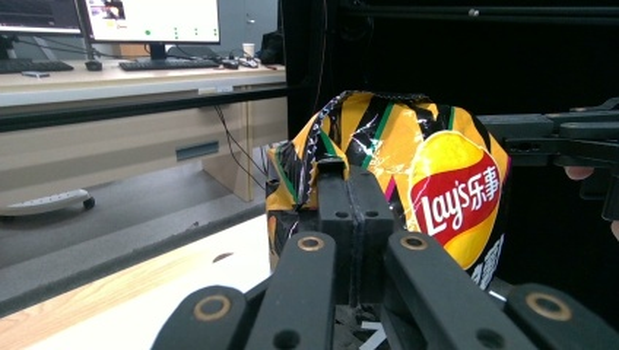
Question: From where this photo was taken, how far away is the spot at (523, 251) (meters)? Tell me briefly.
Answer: Somewhere near 1.02 m.

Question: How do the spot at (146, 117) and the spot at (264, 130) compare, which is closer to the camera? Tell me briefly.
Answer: That's the spot at (146, 117).

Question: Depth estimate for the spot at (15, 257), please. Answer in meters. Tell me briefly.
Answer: Roughly 1.32 m from the viewpoint.

